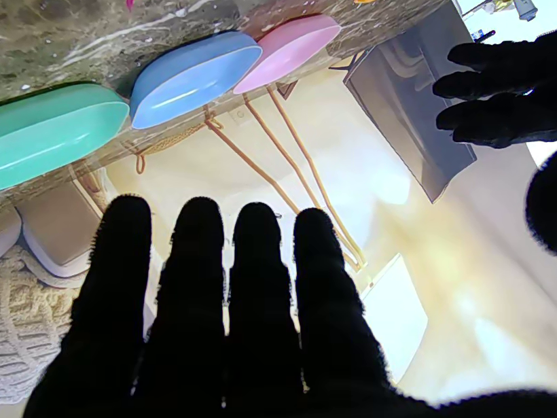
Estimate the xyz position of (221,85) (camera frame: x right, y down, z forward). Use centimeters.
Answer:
(-5.9, -12.8, 37.6)

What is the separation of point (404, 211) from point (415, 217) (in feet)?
0.129

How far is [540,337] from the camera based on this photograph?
111.8 cm

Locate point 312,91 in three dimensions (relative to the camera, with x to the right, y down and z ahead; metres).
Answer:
(0.078, -0.280, 0.882)

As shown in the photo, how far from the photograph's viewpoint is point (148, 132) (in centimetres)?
50.2

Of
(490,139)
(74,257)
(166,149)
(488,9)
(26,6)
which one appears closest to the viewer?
(26,6)

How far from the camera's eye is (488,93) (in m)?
0.275

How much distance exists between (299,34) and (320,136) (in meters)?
0.514

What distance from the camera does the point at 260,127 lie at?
0.802 m

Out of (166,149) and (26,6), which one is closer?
(26,6)

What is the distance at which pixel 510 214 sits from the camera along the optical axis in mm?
1188

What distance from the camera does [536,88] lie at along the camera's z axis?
25.6 centimetres

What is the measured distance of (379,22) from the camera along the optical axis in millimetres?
620

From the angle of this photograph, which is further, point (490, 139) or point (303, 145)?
point (303, 145)

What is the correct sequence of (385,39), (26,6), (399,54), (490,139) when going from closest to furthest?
1. (26,6)
2. (490,139)
3. (385,39)
4. (399,54)

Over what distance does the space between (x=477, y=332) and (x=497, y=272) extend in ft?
0.644

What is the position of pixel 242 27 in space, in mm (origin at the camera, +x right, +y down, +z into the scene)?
(-32, -158, 314)

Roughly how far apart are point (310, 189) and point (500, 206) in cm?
67.8

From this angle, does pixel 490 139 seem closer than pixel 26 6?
No

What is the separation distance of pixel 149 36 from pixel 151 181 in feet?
1.505

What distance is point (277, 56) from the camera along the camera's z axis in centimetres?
45.1

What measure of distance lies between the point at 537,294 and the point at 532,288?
26mm

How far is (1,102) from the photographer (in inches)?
8.39
